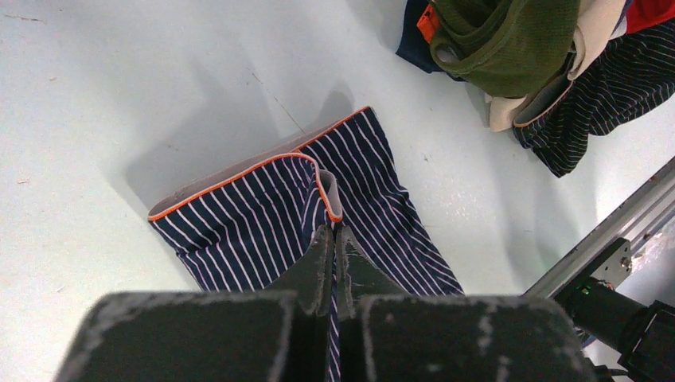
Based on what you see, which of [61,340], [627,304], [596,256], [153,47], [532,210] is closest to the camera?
[153,47]

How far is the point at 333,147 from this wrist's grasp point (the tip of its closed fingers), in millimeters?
102

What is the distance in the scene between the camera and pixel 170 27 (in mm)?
184

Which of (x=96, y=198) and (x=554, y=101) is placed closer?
(x=96, y=198)

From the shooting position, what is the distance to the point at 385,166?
0.849 ft

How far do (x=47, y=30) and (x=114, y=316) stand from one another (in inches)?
7.79

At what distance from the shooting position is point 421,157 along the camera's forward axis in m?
0.279

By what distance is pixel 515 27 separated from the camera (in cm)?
20.8

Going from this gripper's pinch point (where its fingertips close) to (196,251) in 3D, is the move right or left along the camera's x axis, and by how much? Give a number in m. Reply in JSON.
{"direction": "left", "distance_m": 0.091}

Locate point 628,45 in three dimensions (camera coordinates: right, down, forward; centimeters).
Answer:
(24.0, -12.1, 28.3)

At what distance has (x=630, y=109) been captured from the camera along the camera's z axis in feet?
0.947

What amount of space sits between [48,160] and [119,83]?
5.4 centimetres

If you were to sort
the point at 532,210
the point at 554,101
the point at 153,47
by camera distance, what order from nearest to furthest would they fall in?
the point at 153,47, the point at 554,101, the point at 532,210

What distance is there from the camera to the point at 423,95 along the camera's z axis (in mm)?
264

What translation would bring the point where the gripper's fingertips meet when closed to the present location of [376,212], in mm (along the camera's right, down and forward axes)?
(31, -2, 123)

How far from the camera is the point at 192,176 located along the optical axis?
209 mm

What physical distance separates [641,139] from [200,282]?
515 millimetres

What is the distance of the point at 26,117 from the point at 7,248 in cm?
7.1

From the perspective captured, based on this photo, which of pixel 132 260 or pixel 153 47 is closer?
pixel 153 47

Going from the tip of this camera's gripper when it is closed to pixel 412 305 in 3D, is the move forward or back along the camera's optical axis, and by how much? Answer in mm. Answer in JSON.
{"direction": "back", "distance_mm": 115}

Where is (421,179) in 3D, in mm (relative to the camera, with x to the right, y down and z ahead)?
(68, -10, 286)

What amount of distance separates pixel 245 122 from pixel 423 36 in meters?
0.136

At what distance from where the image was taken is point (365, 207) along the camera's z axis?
267 mm

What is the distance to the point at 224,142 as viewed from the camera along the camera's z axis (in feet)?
0.696

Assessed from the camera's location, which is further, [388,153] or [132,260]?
[388,153]

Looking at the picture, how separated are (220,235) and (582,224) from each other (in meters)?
0.417

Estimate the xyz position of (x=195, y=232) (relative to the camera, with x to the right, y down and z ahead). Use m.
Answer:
(-0.090, 0.026, 0.214)
